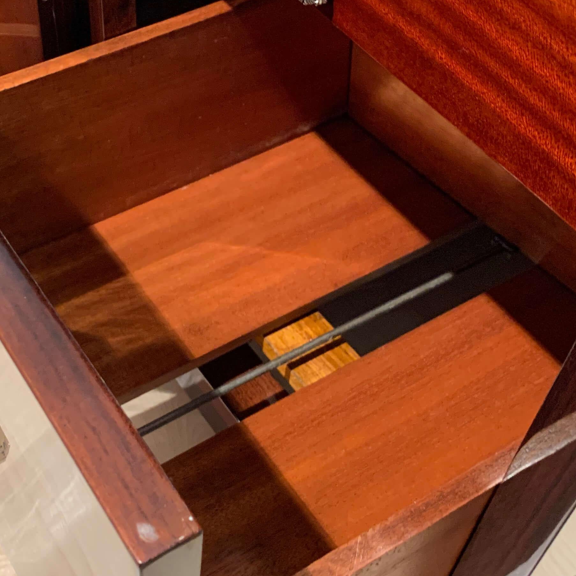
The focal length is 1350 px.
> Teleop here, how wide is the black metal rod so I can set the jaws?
0.7 cm
